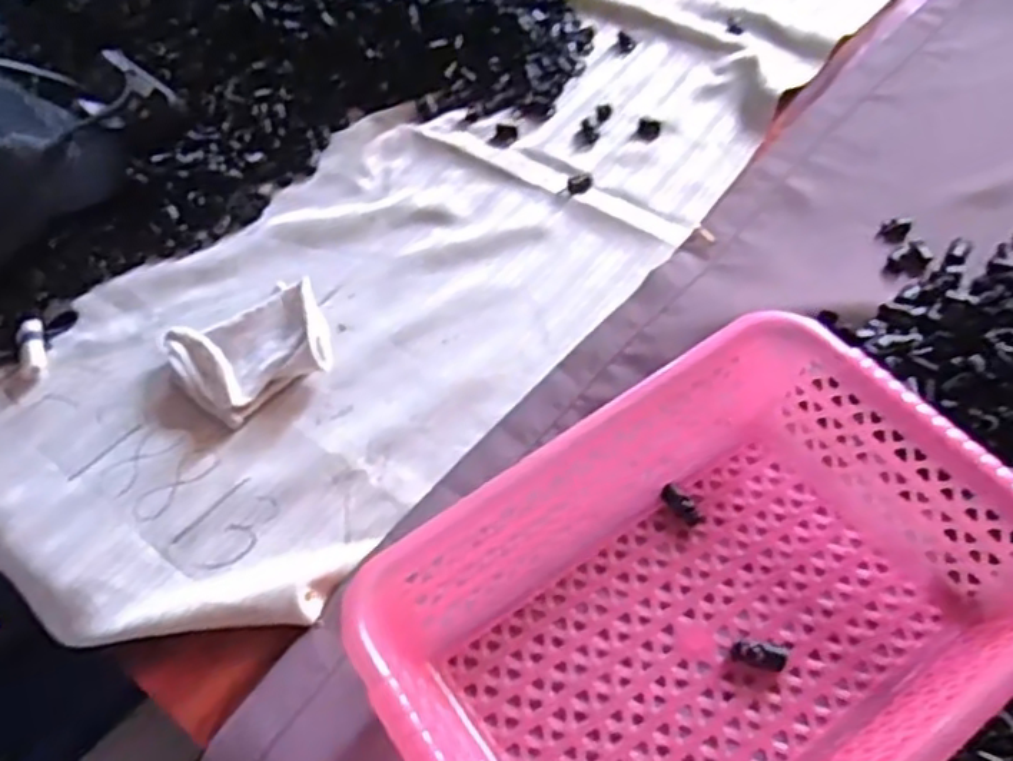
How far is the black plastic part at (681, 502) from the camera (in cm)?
50.5
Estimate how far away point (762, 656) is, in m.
0.451
